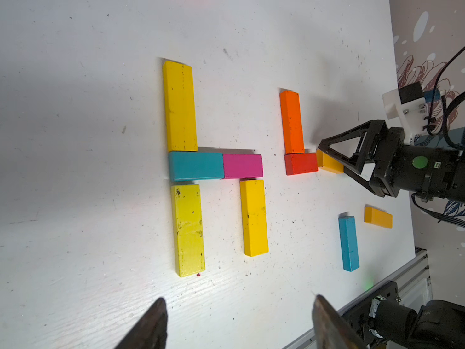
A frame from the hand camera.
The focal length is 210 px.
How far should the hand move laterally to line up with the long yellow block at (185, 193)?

5.5 cm left

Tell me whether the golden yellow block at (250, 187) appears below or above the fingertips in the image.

above

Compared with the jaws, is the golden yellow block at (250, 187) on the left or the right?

right

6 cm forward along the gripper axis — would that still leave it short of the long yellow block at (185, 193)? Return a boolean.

true

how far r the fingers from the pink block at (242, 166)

18.3 cm

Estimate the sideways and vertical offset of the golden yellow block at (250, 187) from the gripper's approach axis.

1.6 cm right; 3.4 cm down

